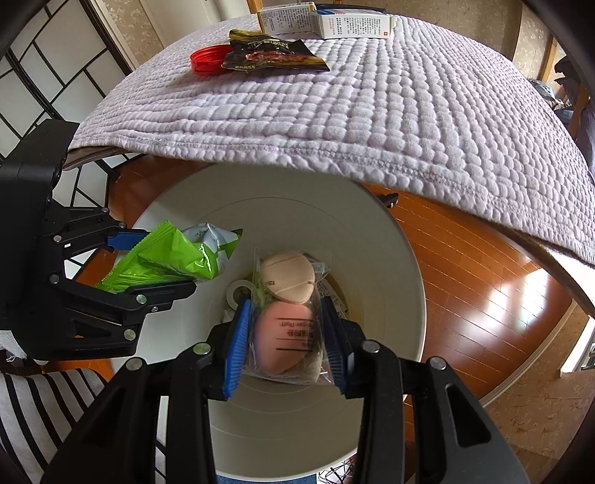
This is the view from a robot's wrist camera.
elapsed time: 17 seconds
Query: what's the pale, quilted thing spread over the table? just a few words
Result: a quilted table cover
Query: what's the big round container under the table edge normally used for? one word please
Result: trash
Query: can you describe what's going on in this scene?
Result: black gripper jaws with blue pads are holding a clear packet with pinkish and beige rounded pieces over a pale round bin, and another gripper on the left has a crumpled green wrapper. above the bin is a table with a quilted light-coloured cover, with a dark packet, a red round item and some small boxes on it. the floor below is shiny reddish-brown wood.
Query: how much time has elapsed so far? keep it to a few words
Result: 17 seconds
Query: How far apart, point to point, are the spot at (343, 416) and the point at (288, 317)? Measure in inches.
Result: 5.1
